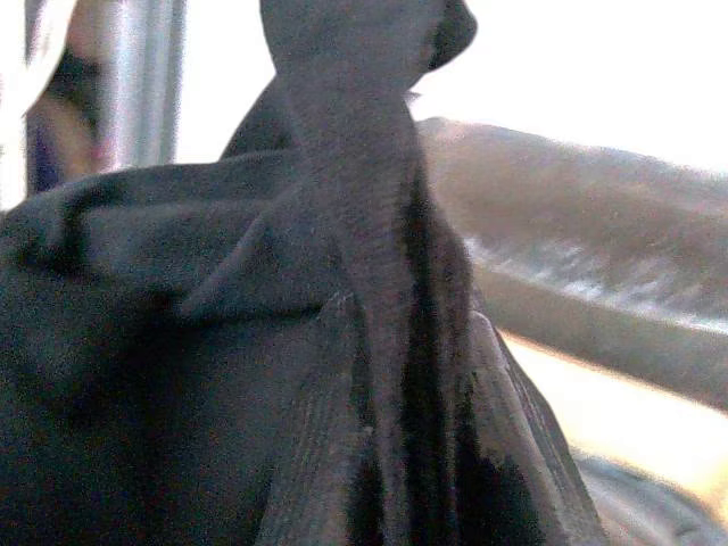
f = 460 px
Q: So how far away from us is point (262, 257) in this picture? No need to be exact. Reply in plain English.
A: Point (262, 257) sits 10 centimetres from the camera.
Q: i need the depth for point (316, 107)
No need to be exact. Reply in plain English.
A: The estimated depth of point (316, 107) from the camera is 8 centimetres.
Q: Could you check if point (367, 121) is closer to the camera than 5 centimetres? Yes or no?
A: no
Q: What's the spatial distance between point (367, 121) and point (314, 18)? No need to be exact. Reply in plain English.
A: The 3D distance between point (367, 121) and point (314, 18) comes to 3 centimetres.
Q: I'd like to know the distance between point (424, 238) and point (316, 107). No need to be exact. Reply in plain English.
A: As the crow flies, point (424, 238) to point (316, 107) is 3 centimetres.
